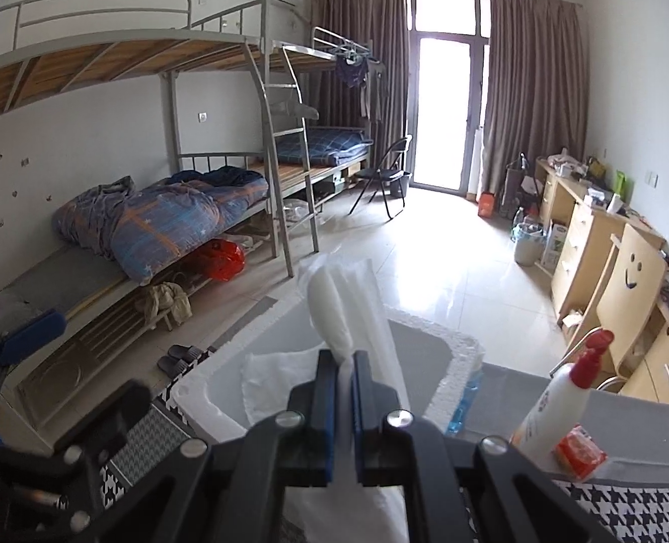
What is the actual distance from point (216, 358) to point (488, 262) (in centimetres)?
234.9

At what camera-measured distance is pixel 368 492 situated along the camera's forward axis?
9.5cm

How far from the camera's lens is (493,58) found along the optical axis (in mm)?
2433

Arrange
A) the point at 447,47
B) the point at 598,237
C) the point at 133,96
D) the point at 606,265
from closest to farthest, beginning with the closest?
the point at 606,265 → the point at 598,237 → the point at 133,96 → the point at 447,47

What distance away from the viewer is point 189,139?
2261 mm

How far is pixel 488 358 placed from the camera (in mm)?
1380

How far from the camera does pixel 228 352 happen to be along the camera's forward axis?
0.221 m

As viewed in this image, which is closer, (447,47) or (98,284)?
(98,284)

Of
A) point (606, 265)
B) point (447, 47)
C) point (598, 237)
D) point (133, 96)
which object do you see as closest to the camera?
point (606, 265)

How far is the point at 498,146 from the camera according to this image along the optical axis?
9.343ft

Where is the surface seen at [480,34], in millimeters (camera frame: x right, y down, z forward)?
(1634, -2727, 2442)

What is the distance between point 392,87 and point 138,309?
3301mm

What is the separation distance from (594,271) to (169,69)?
3.120 meters

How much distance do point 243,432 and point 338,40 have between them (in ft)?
9.825

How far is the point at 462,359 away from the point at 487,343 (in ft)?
4.856

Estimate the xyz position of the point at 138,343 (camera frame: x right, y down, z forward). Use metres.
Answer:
(-1.062, 0.380, 1.395)

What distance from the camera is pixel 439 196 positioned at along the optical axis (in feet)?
11.361

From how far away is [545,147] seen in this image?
2610 mm

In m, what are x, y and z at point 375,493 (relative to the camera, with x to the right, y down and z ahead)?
(0.015, 0.084, 0.094)

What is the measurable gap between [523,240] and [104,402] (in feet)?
8.346

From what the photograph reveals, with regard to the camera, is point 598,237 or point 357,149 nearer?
point 598,237

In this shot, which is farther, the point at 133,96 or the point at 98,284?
the point at 133,96

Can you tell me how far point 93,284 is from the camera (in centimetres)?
105.6
